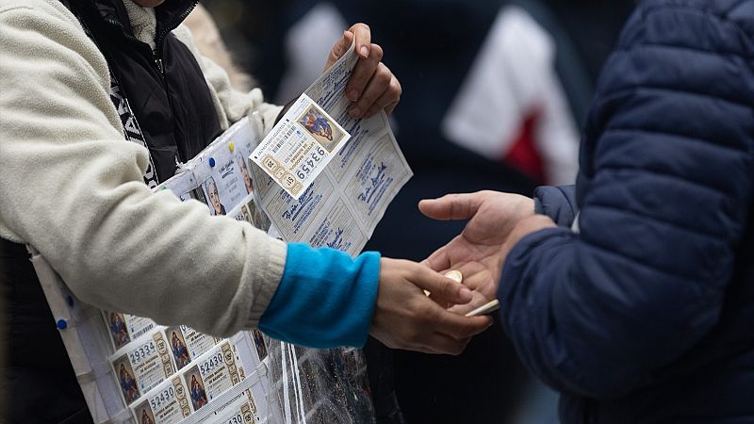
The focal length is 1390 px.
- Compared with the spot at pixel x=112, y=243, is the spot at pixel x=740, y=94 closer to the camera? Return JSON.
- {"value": true}
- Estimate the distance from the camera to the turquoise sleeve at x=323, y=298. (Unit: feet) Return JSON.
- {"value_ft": 5.8}
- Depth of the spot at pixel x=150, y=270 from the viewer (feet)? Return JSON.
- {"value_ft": 5.6}
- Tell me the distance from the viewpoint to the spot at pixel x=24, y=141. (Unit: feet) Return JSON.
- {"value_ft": 5.5}
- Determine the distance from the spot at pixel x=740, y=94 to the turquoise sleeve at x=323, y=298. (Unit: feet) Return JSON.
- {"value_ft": 2.0}
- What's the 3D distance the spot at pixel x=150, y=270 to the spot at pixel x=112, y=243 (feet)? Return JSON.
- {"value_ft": 0.2}
